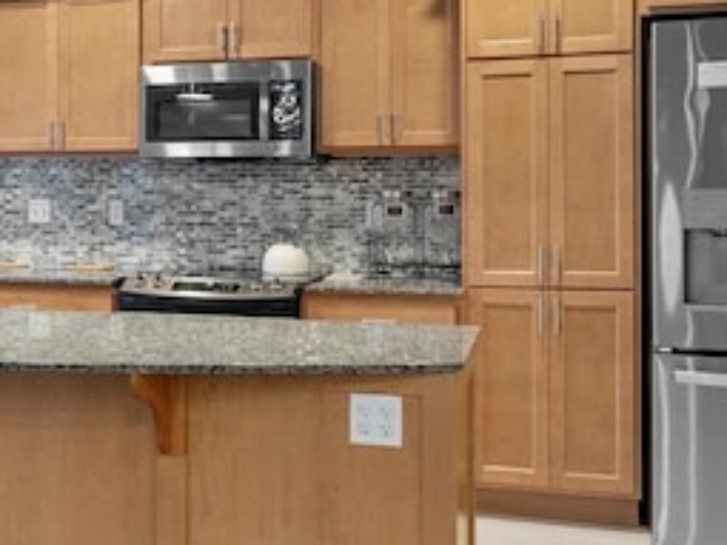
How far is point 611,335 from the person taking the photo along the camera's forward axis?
444 cm

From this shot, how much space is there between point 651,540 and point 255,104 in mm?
2374

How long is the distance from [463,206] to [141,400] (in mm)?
2231

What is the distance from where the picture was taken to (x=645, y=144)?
4.42 meters

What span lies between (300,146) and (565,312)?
4.31 feet

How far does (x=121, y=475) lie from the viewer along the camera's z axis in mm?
2712

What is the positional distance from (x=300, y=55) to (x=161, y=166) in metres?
1.01

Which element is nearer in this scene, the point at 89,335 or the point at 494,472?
the point at 89,335

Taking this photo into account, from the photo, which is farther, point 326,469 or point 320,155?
point 320,155

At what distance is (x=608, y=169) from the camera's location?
14.5 feet

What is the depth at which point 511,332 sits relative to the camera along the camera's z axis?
449 cm

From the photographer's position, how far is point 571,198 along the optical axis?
443 cm

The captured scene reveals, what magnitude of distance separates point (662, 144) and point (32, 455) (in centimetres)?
258

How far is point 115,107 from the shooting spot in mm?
5038

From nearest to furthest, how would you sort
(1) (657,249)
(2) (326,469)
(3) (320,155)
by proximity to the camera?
1. (2) (326,469)
2. (1) (657,249)
3. (3) (320,155)

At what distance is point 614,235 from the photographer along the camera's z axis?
4.42 metres

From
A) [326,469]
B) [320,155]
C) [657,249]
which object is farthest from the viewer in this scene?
[320,155]

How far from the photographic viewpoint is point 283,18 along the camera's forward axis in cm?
488

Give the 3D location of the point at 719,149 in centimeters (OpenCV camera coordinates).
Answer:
(124, -44, 415)

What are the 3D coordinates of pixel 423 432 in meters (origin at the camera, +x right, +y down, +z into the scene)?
(0.13, 0.37, 2.60)

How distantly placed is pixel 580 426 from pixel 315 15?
2.06 metres

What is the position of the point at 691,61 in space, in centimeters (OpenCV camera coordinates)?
(115, -76, 415)
